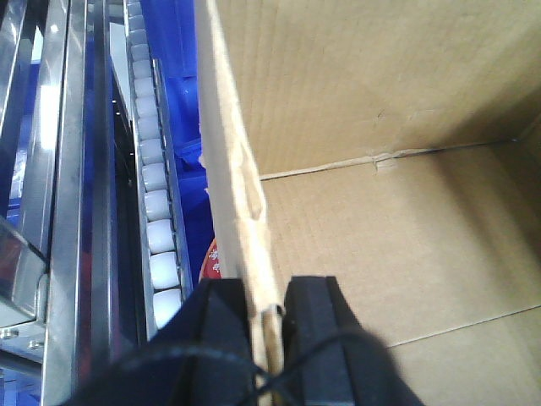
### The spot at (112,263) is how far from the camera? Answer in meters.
About 0.392 m

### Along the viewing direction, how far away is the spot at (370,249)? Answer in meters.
About 0.327 m

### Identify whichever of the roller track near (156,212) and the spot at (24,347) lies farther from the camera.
The roller track near (156,212)

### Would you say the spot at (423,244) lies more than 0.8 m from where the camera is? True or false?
False

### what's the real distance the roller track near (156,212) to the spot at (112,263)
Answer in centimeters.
About 6.7 cm

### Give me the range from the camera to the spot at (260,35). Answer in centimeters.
About 22.5 cm

